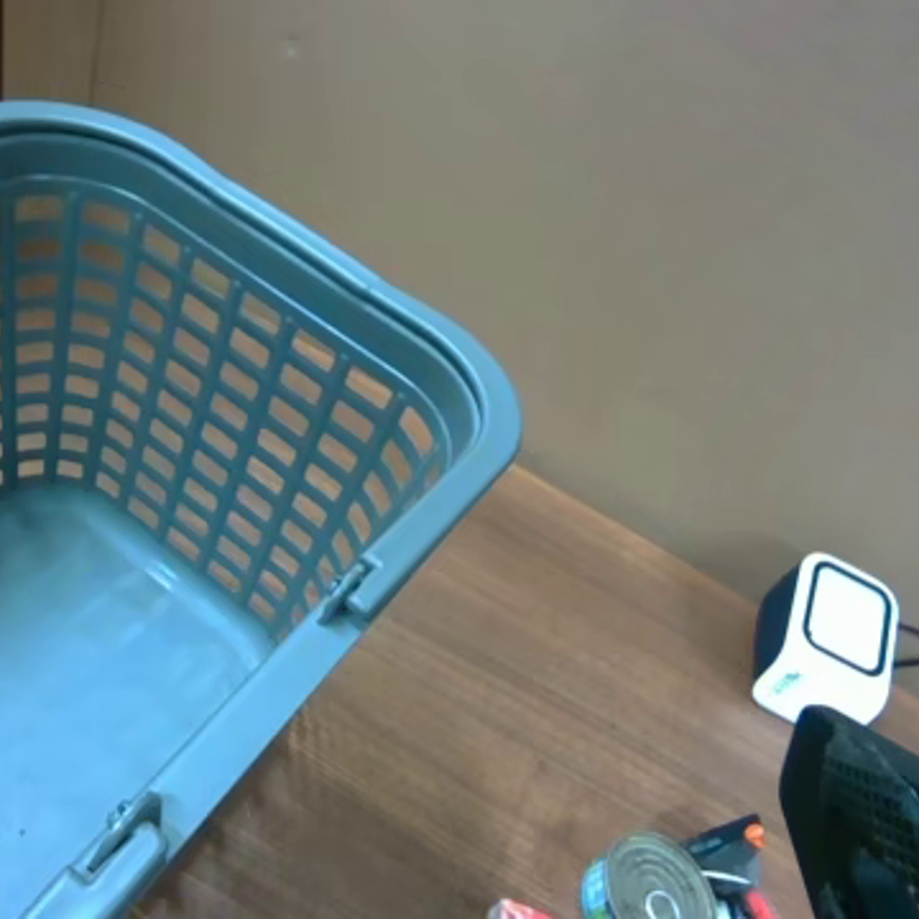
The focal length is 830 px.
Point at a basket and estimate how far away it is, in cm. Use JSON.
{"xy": [26, 458], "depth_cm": 53.1}
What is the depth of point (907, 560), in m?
0.70
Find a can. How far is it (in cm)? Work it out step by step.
Location: (644, 881)
Edges: (585, 875), (700, 875)
Apparent size = 700 - 585 = 115 px
Physical size ≈ 7.2 cm
Distance = focal length · physical size / apparent size = 830 · 7.2 / 115 = 52.0 cm
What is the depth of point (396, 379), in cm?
39.9
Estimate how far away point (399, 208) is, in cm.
72.0
